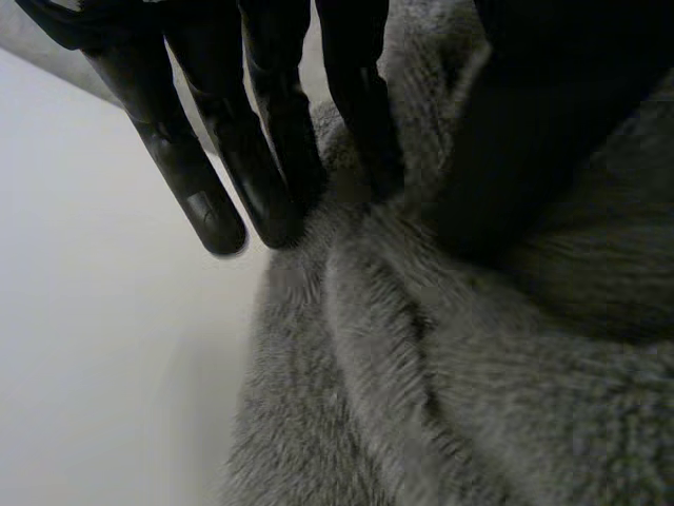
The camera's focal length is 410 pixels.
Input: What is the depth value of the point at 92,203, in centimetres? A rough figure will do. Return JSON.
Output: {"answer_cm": 38}
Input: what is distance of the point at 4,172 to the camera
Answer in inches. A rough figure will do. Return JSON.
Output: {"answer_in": 14}
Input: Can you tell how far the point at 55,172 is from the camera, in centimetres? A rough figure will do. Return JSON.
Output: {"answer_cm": 38}
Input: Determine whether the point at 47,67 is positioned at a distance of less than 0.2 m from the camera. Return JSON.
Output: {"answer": false}
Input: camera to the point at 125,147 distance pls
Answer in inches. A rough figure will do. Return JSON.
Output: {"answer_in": 17}
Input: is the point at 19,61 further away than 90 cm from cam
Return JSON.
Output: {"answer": false}
